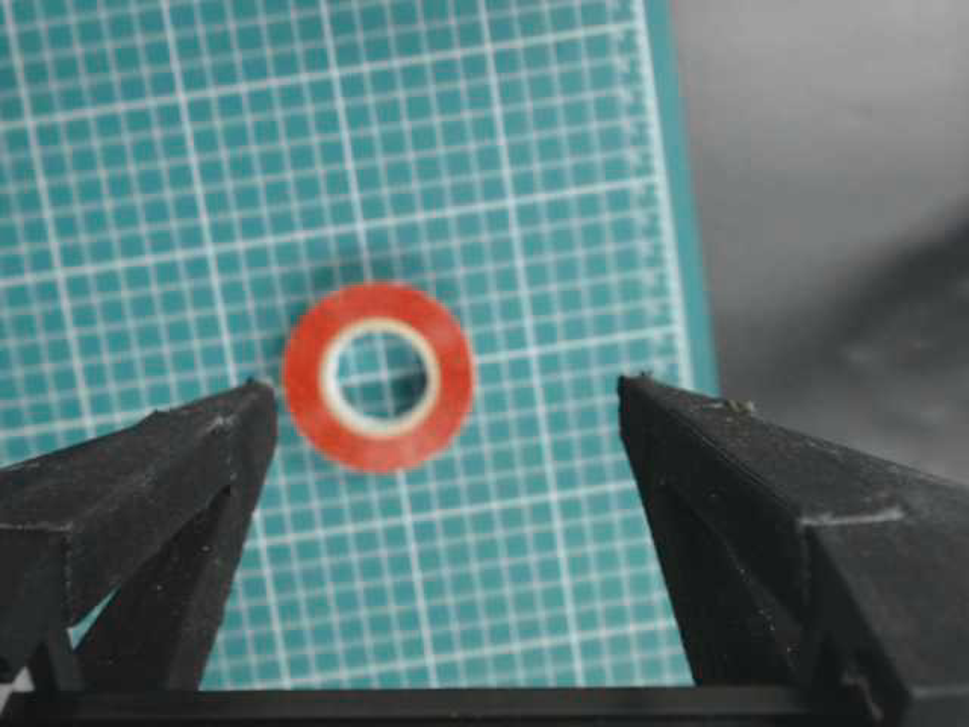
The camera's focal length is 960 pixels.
the red vinyl tape at 365,443 how wide
Answer:
60 mm
What's the camera's distance to the red vinyl tape at 365,443?
Answer:
308 mm
